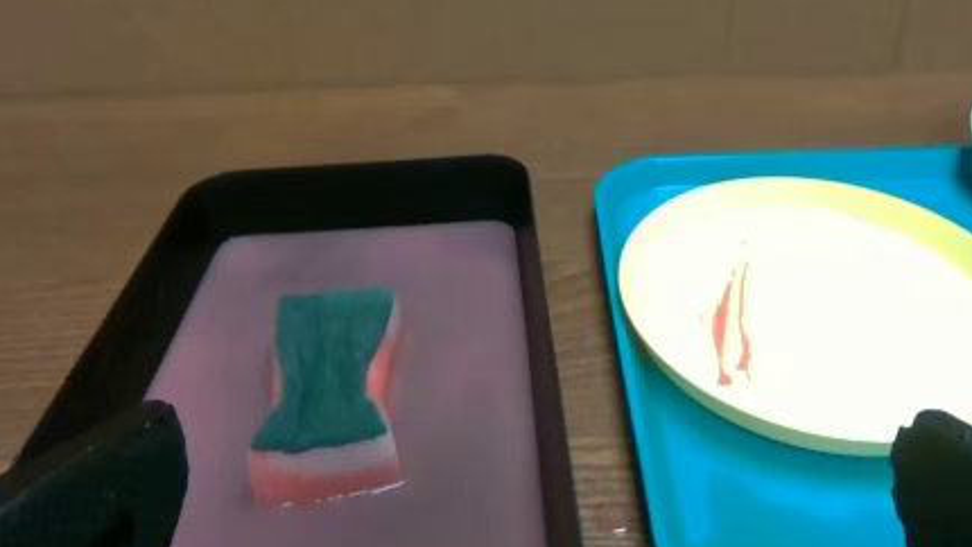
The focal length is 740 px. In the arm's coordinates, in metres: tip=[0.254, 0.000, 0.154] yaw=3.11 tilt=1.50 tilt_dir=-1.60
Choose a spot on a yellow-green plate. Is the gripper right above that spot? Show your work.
Yellow-green plate: at (828, 313)
Where the gripper would land: below the image
Error right in the image: about 0.134 m
Error up in the image: about 0.209 m
Image right, in the arm's axes = (cos(yaw), sin(yaw)) = (cos(3.11), sin(3.11)) = (-1.000, 0.032)
Image up, in the arm's axes = (-sin(yaw), cos(yaw)) = (-0.032, -1.000)
Move = error right * image right + error up * image up = 0.134 * (-1.000, 0.032) + 0.209 * (-0.032, -1.000) = (-0.141, -0.205) m
Goal = tip + move = (0.254, 0.000) + (-0.141, -0.205) = (0.113, -0.205) m
Length of the move = sqrt((-0.141)^2 + (-0.205)^2) = 0.249 m
Lined up (within 0.02 m)? 0.249 >= 0.02, so no
